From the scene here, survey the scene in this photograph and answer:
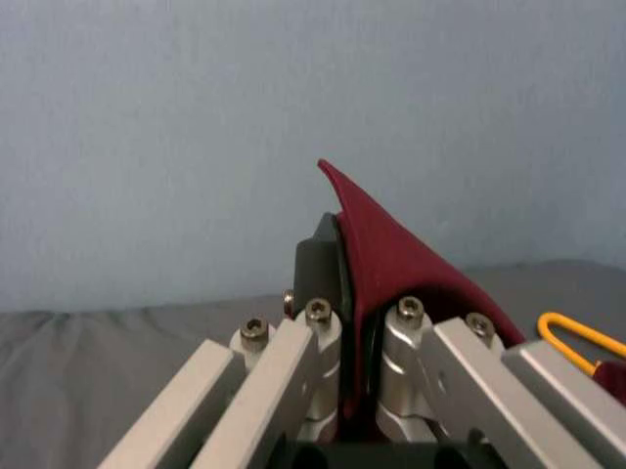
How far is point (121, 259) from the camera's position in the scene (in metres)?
0.508

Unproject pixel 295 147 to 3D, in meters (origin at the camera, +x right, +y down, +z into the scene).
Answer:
(-0.020, -0.098, 0.463)

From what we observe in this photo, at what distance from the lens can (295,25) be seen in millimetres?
400

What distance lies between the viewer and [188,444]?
0.063m

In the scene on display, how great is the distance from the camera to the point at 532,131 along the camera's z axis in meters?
0.483

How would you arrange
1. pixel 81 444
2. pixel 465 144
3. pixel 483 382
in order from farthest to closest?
pixel 465 144 > pixel 81 444 > pixel 483 382

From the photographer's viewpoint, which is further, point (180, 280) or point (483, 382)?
point (180, 280)

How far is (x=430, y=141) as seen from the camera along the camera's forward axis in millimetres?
478

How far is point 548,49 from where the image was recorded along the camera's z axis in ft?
1.423

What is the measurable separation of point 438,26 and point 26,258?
2.160 ft

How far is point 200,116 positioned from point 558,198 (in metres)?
0.589

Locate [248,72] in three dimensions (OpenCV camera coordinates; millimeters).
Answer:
(-80, -162, 416)

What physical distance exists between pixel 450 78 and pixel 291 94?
223mm

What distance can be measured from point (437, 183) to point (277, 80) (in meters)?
0.278

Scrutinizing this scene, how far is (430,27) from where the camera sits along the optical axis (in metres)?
0.415

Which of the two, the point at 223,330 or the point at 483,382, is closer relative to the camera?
the point at 483,382

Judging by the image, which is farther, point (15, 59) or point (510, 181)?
point (510, 181)

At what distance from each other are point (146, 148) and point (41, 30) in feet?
0.464

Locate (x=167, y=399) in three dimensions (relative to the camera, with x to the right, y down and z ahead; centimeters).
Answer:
(-3.0, 2.6, 6.7)

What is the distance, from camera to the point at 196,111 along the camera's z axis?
42.9 centimetres

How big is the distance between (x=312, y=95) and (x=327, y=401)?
1.274ft

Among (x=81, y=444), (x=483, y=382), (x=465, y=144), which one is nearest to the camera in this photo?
(x=483, y=382)

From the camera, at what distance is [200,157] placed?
1.492 ft
